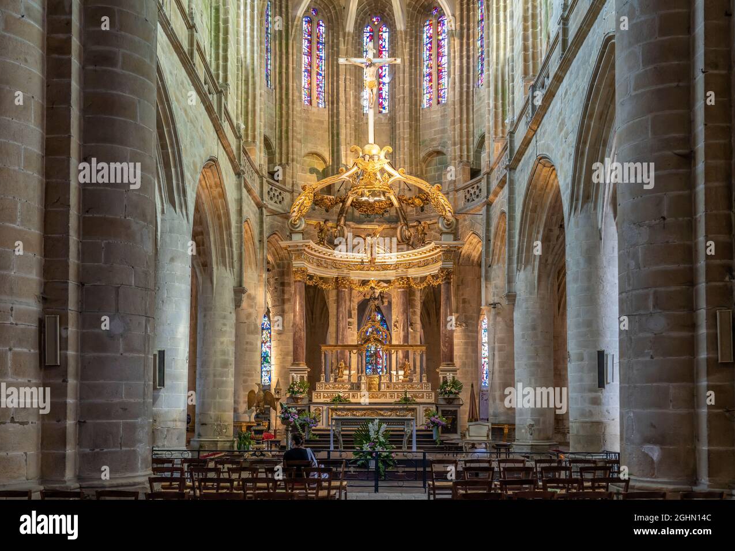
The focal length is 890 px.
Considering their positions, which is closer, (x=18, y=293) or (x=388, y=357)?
(x=18, y=293)

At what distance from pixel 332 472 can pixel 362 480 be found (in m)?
6.48

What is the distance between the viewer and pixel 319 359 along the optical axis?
38.1 m

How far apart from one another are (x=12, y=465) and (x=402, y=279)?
24652mm

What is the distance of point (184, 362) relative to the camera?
19413mm

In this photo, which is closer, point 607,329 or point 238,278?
point 607,329

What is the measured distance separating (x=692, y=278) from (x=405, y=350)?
70.1ft

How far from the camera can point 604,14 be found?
1690 centimetres

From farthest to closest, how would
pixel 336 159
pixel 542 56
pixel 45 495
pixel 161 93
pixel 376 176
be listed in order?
pixel 336 159
pixel 376 176
pixel 542 56
pixel 161 93
pixel 45 495

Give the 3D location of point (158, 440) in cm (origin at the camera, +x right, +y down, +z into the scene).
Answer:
(-428, 338, 1824)

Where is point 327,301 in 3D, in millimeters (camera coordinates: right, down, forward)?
(-1647, 1062, 36903)

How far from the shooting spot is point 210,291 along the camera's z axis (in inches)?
1014

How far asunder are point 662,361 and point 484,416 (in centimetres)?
2505

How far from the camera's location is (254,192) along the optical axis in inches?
1189

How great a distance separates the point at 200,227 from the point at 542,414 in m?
10.9

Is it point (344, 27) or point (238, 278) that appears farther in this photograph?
point (344, 27)

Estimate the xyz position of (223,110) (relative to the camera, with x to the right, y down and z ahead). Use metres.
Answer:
(-4.02, -4.60, 24.83)

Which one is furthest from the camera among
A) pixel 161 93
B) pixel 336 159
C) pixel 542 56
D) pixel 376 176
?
pixel 336 159

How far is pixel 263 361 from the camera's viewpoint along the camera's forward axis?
117ft

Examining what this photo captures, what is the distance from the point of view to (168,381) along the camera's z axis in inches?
739

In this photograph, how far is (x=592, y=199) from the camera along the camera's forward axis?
19.2 metres

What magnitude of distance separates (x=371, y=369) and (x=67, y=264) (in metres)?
22.4

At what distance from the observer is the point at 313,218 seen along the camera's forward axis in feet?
117
